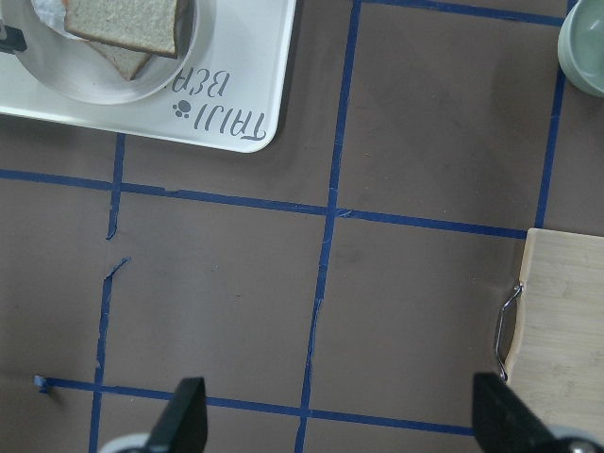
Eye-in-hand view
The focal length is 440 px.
What distance is the bread at pixel (142, 25) from the robot's fingertips, in cm? -> approx 41.8 cm
